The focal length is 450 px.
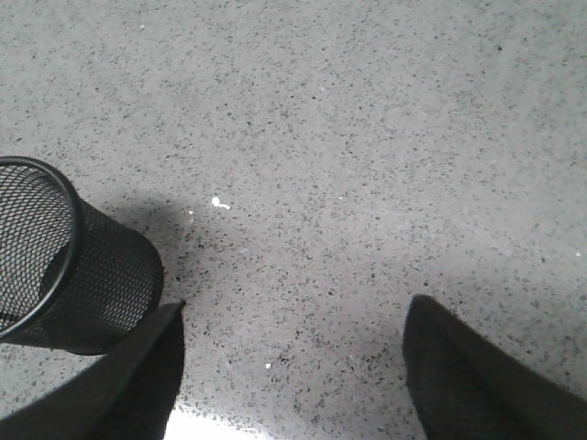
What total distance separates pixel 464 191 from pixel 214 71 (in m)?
0.201

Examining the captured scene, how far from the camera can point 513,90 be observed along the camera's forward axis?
0.305 meters

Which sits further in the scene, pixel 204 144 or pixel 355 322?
pixel 204 144

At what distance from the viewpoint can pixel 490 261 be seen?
0.265 meters

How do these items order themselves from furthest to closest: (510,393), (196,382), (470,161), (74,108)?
1. (74,108)
2. (470,161)
3. (196,382)
4. (510,393)

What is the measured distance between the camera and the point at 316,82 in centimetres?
32.8

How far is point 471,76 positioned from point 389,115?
0.210ft

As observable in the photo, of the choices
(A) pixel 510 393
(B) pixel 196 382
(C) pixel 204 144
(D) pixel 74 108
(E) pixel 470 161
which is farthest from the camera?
(D) pixel 74 108

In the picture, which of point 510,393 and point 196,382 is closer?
point 510,393

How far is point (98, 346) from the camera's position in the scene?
26.0cm

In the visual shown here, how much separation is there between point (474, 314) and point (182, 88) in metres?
0.255

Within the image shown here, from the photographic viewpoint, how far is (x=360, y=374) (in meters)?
0.252

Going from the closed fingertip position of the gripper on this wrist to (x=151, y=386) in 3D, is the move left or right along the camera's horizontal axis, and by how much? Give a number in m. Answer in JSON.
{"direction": "left", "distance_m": 0.029}

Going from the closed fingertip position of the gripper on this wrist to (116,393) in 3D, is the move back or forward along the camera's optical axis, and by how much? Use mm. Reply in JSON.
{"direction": "back", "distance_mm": 43}

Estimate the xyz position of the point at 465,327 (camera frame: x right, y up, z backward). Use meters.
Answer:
(0.035, -0.025, -0.094)

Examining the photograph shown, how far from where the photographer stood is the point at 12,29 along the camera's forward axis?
0.386 m

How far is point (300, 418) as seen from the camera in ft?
0.813

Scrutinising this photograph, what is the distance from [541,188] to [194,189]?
22.2 cm

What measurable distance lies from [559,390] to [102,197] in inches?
11.87

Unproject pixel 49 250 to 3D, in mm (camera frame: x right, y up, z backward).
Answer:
(-160, -26, -293)

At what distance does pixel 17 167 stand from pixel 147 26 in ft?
0.643

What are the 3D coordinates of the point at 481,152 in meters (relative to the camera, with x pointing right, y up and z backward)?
(0.119, 0.037, -0.291)

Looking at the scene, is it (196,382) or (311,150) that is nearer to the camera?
(196,382)

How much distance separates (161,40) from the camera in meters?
0.361

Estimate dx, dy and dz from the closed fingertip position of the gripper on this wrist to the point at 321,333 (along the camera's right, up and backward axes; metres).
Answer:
(0.014, -0.040, -0.145)

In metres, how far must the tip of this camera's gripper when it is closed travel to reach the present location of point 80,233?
0.127

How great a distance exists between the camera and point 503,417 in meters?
0.066
